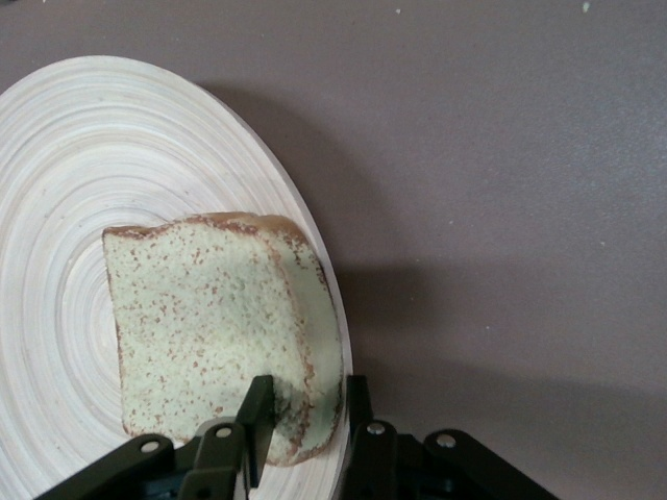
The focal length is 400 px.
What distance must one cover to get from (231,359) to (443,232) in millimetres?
103

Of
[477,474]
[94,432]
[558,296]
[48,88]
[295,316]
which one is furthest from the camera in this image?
[94,432]

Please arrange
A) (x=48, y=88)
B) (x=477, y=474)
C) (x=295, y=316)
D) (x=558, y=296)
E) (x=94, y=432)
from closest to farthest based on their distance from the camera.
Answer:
(x=477, y=474), (x=295, y=316), (x=558, y=296), (x=48, y=88), (x=94, y=432)

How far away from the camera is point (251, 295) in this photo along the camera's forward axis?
0.14m

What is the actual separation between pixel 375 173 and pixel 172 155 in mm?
91

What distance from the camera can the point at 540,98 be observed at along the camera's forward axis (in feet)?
0.53

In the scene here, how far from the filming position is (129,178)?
188 millimetres

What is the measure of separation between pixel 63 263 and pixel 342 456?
0.565 ft

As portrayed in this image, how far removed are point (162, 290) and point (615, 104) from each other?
18.9 centimetres

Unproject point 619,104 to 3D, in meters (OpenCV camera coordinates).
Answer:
(0.107, -0.055, 0.150)

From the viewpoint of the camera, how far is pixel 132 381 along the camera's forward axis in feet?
0.57

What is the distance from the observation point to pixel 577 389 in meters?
0.16

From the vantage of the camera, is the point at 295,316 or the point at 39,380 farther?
the point at 39,380

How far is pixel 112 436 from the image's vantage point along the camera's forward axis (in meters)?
0.20

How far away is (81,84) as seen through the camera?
0.593 feet

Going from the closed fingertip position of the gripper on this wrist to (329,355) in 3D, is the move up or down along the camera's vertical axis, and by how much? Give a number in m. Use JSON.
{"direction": "up", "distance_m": 0.022}

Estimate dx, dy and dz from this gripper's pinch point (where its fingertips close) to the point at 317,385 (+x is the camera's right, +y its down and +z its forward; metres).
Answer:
(0.004, -0.013, -0.022)

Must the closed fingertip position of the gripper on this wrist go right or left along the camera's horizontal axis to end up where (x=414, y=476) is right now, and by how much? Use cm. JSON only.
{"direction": "right", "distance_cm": 3.1}

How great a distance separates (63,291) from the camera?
21.3 centimetres

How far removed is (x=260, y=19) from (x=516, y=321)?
0.629ft

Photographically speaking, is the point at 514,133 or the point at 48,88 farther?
the point at 48,88

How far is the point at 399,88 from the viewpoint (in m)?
0.18

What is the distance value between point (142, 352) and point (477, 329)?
144 mm

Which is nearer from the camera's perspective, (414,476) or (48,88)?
(414,476)

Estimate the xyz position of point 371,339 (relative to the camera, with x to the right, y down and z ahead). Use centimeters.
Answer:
(1.7, 4.2, 19.2)

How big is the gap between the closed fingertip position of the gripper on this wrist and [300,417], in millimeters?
17

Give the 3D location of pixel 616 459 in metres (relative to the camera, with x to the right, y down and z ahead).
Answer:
(0.110, 0.082, 0.157)
